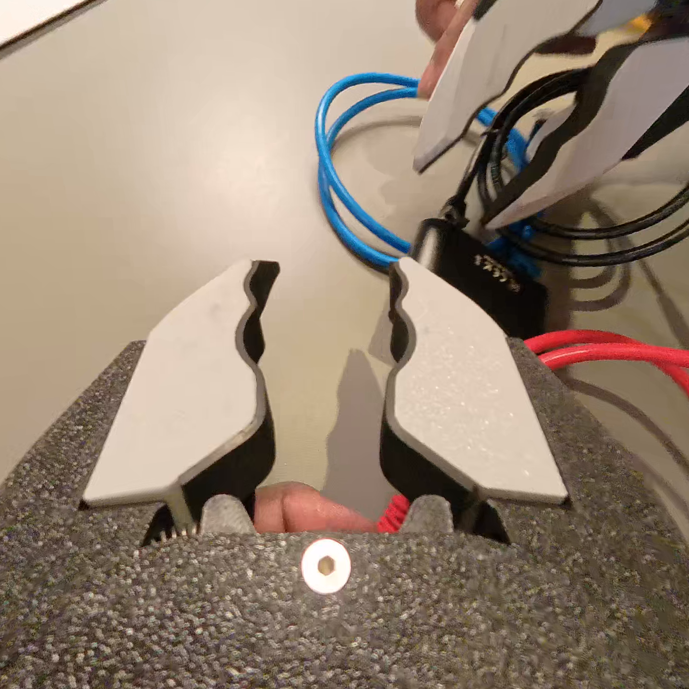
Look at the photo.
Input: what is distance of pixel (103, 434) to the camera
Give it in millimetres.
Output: 71
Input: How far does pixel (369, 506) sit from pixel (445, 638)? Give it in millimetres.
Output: 117
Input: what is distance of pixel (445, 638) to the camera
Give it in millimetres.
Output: 49
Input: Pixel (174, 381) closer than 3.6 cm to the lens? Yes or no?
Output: no
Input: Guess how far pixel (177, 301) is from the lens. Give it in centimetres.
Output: 17.6
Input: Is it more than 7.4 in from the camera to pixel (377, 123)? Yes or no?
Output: yes
